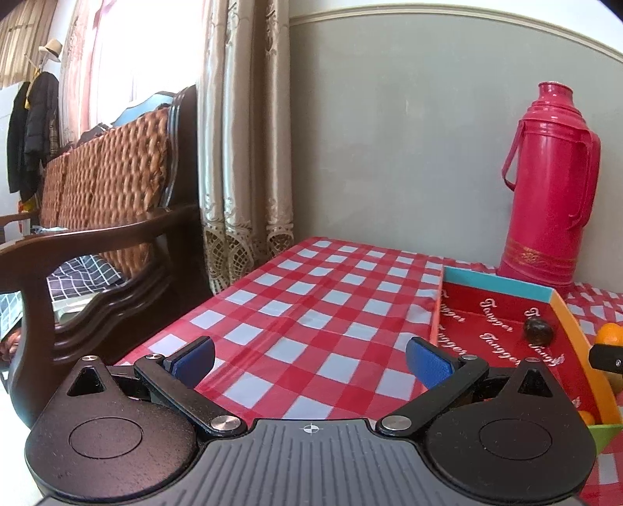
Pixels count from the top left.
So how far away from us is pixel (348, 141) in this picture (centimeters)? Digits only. 58.5
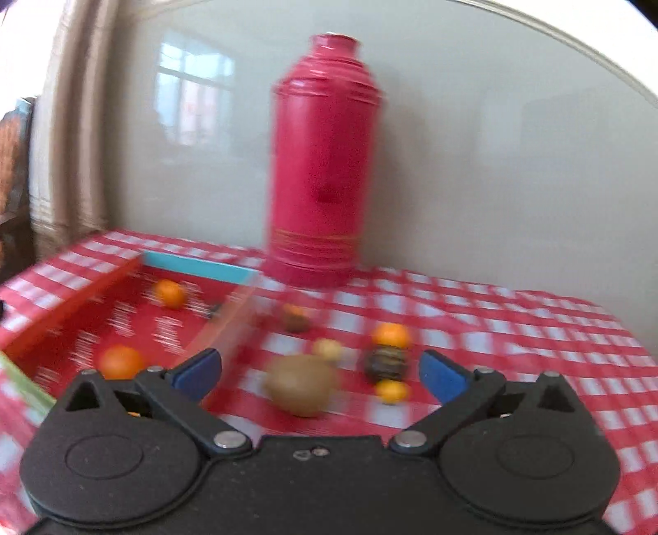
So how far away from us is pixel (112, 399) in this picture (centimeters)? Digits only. 6.3
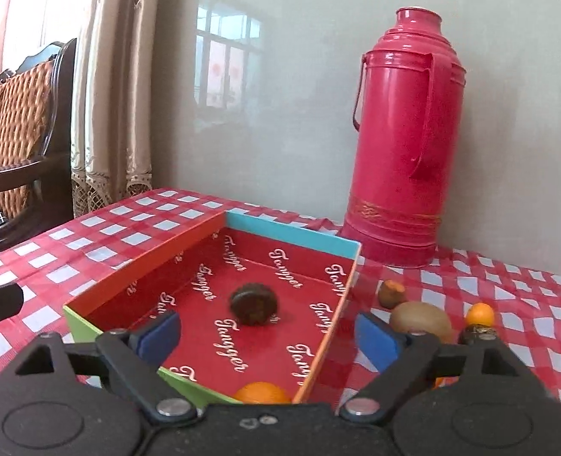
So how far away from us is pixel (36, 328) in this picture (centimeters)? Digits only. 22.0
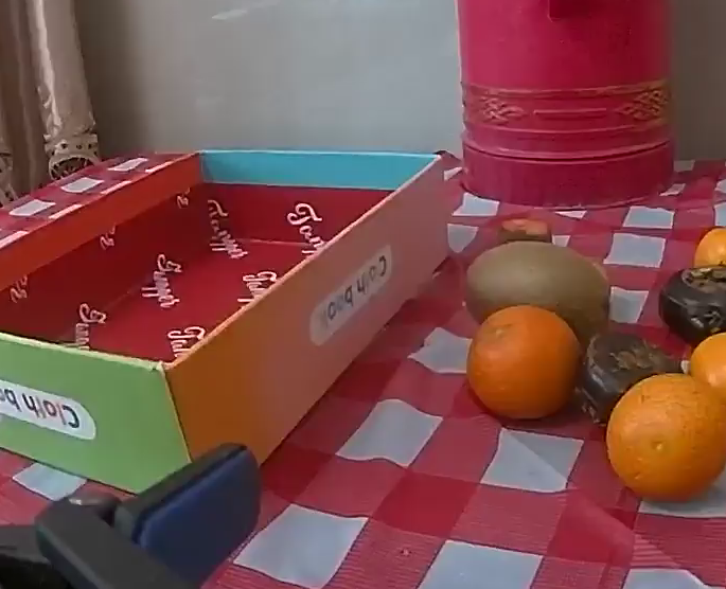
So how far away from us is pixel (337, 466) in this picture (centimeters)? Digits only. 27.5
